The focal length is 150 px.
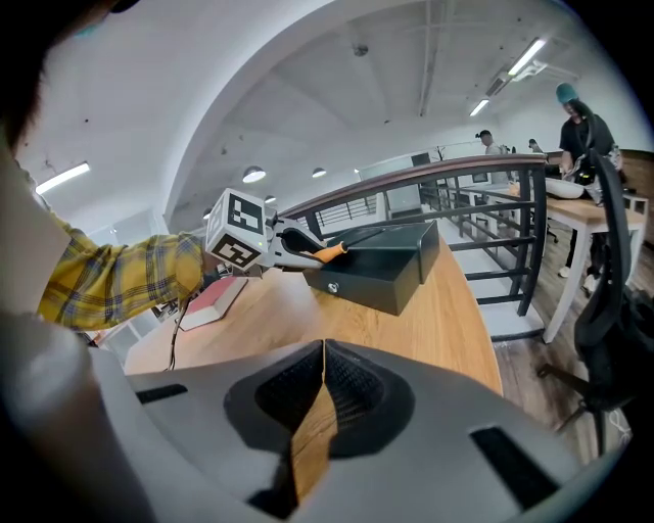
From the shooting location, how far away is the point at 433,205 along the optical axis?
3.272 m

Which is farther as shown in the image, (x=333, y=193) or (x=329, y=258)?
(x=333, y=193)

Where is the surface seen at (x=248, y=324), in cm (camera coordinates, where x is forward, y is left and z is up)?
(30.7, 17.1, -13.4)

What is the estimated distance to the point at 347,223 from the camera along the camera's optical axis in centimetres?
516.1

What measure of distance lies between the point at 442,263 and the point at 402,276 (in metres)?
0.164

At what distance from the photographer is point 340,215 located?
535.2 cm

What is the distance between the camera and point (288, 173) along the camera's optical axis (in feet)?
15.856

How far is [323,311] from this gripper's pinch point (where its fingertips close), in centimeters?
17.1

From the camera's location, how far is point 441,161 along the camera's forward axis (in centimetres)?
51.0

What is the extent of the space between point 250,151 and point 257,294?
14.714 ft

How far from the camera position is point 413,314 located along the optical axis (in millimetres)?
195

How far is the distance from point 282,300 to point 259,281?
24.3 centimetres

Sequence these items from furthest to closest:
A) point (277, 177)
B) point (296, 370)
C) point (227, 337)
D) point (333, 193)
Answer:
point (277, 177)
point (333, 193)
point (227, 337)
point (296, 370)

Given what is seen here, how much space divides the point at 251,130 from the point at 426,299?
13.858ft

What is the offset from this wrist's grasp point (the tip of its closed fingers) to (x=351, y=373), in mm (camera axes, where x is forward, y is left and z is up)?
(-34, -20, -6)

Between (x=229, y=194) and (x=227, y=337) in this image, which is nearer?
(x=229, y=194)

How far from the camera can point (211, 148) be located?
7.931 feet

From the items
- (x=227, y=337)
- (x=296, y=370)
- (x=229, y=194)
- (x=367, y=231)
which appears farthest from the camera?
(x=367, y=231)

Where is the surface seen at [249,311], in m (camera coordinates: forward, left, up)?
(0.360, 0.195, -0.121)

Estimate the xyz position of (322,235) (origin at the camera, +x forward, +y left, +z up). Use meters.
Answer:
(0.973, 0.028, 0.177)

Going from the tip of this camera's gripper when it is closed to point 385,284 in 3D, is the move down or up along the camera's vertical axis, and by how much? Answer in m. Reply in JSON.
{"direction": "up", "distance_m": 0.026}

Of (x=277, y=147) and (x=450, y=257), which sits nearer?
(x=450, y=257)

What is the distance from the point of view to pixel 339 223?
5.227m

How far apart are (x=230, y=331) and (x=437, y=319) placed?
39.1cm

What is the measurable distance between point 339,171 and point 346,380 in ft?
19.370

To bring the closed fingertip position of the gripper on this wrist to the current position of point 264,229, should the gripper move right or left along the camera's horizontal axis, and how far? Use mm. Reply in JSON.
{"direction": "left", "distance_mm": 78}

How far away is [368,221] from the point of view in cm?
497.0
